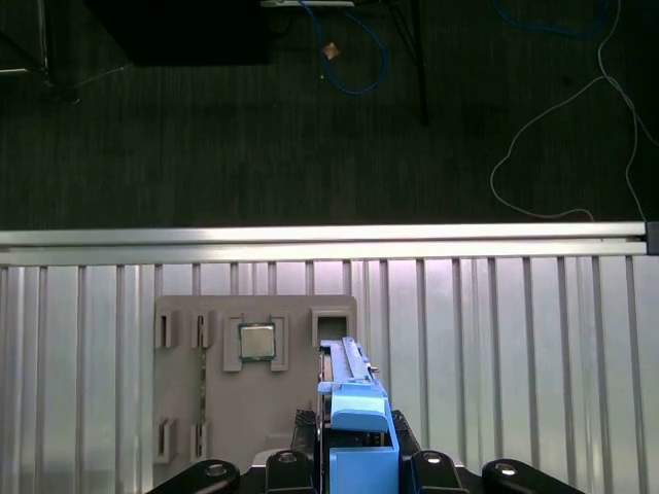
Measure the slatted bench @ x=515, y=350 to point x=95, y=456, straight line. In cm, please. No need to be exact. Straight line: 46 centimeters.
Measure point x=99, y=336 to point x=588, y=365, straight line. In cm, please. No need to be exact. Straight line: 53 centimeters.
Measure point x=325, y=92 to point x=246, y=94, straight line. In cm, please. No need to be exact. Straight line: 25 centimeters.
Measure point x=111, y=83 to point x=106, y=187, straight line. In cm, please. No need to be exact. Straight line: 33 centimeters.
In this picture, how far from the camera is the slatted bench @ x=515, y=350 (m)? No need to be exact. Roughly 0.44 meters.
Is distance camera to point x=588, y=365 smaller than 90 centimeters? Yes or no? Yes.
